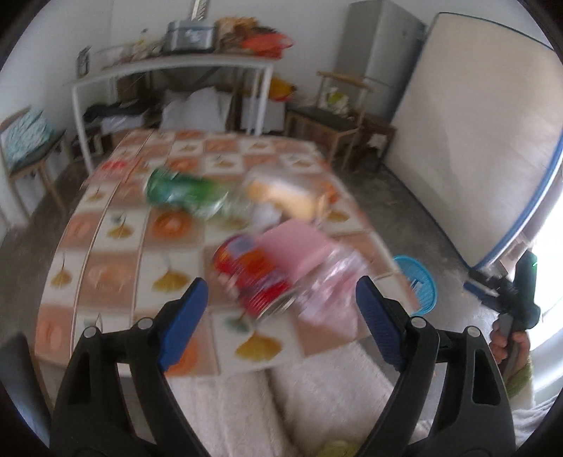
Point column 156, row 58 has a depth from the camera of 652 millimeters.
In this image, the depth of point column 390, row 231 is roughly 1181 millimeters.
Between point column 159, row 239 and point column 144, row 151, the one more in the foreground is point column 159, row 239.
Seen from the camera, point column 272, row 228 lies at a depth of 333 millimeters.
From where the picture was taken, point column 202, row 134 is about 599 millimeters away.
